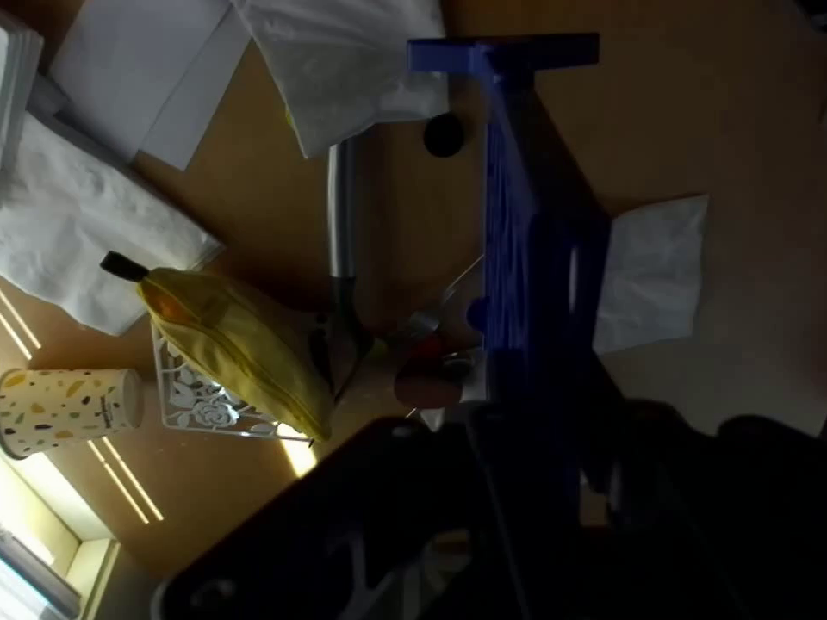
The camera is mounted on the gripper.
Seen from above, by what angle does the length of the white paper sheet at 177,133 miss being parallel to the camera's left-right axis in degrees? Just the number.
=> 52
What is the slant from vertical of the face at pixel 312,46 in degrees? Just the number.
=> 60
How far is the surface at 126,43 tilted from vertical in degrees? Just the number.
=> 89
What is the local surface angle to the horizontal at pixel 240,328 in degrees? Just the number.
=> 37
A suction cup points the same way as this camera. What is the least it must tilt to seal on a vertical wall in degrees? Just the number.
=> 49
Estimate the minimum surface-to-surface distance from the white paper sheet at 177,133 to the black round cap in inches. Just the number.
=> 5.4
